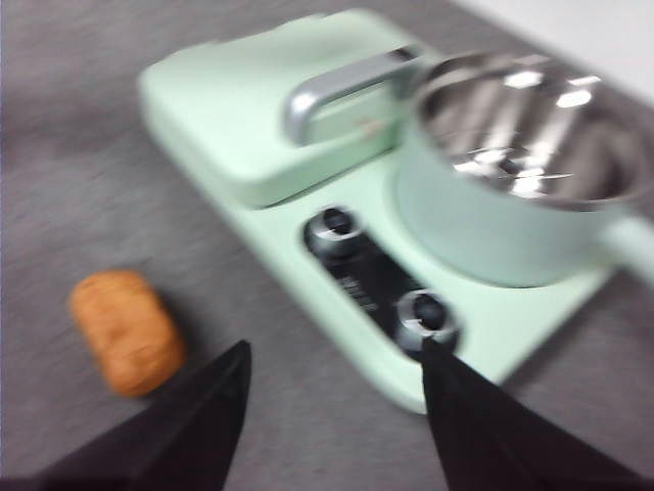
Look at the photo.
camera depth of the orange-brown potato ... 28 centimeters
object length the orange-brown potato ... 9 centimeters
